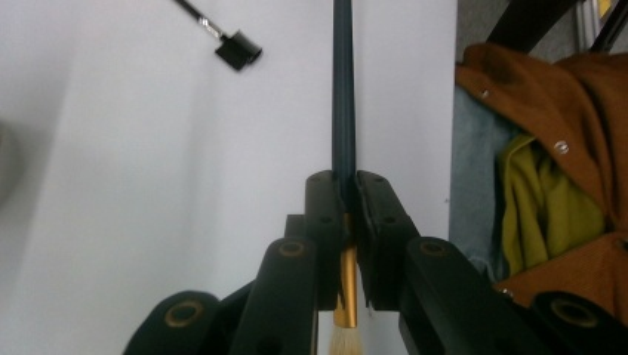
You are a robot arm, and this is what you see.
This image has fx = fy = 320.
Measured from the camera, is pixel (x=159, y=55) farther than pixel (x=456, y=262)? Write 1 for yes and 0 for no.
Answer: 1
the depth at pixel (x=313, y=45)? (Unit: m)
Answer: The distance from the camera to pixel (x=313, y=45) is 0.240m.
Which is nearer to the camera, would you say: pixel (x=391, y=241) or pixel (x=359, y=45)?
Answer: Between pixel (x=391, y=241) and pixel (x=359, y=45), the one more in the foreground is pixel (x=391, y=241).
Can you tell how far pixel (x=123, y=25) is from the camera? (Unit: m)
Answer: The photo places pixel (x=123, y=25) at a depth of 0.224m.
